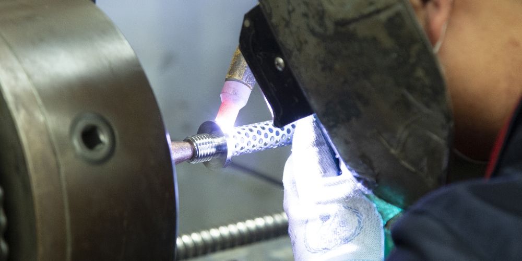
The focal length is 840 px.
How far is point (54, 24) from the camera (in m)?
0.67
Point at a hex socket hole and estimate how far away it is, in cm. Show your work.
Pixel: (93, 137)
Edges: (82, 113), (103, 161)
Size in pixels = √((103 - 82)² + (161 - 113)²) = 52 px
Physical size ≈ 4.0 cm
Depth = focal length × physical size / size in pixels = 840 × 4.0 / 52 = 64.6 cm
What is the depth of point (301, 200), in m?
0.87
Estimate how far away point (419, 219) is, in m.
0.60
